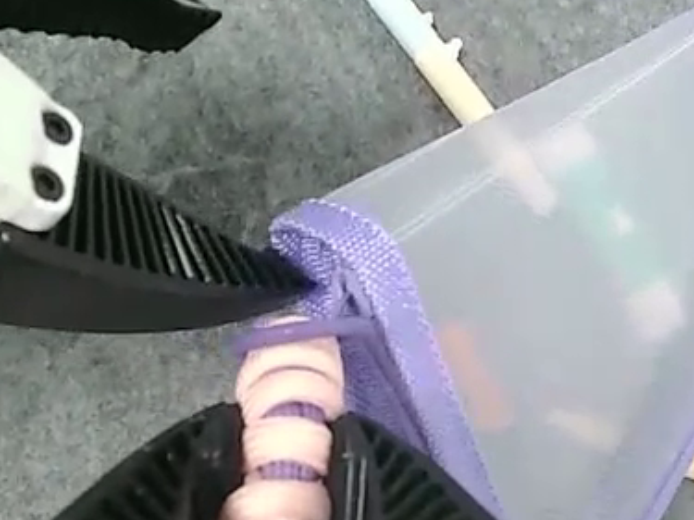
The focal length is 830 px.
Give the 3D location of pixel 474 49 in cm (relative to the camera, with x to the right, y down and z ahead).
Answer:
(4.6, -7.6, 30.4)

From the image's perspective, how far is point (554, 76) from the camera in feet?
1.02

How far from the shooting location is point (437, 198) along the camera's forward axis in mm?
173

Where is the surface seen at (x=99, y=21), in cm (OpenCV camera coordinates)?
(-5.0, -4.8, 17.0)

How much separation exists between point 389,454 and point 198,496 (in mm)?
28

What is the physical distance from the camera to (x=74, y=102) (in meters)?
0.27

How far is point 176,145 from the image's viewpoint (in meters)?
0.28

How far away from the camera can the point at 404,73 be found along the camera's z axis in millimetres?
297

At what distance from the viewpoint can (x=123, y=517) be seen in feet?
0.33

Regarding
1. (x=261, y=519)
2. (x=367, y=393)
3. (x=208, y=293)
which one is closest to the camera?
(x=261, y=519)

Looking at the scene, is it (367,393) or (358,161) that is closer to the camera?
(367,393)

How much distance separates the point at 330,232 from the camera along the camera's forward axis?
162mm

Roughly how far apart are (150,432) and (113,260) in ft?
0.48

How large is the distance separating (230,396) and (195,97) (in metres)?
0.10

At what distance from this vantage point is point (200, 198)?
27.6 centimetres

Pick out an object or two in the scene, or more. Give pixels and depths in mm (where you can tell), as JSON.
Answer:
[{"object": "translucent purple zip pouch", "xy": [622, 317]}, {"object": "grey felt mat", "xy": [69, 465], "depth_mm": 259}]

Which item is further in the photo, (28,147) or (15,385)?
(15,385)

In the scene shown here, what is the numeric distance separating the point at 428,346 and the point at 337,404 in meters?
0.03
